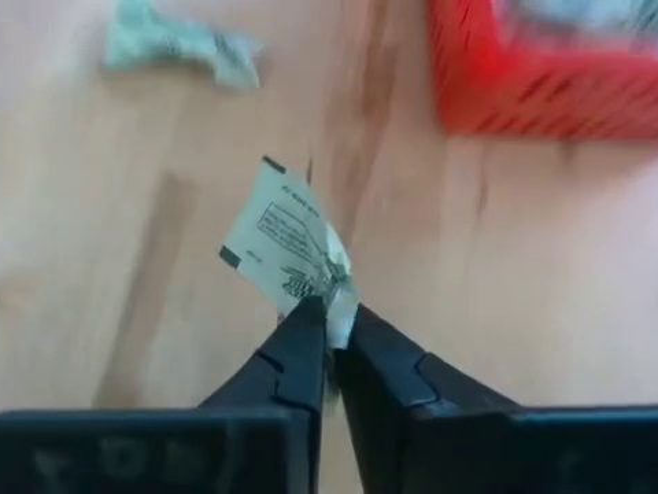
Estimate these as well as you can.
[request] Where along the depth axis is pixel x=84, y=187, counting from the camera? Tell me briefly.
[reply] Pixel x=84, y=187 sits 128 millimeters from the camera.
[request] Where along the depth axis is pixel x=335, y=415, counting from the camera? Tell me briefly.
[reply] Pixel x=335, y=415 sits 120 millimeters from the camera.
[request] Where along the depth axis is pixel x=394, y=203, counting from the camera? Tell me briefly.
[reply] Pixel x=394, y=203 sits 141 millimeters from the camera.
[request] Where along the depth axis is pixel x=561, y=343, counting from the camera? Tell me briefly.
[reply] Pixel x=561, y=343 sits 136 millimeters from the camera.
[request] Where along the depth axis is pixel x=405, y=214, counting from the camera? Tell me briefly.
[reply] Pixel x=405, y=214 sits 141 millimeters from the camera.
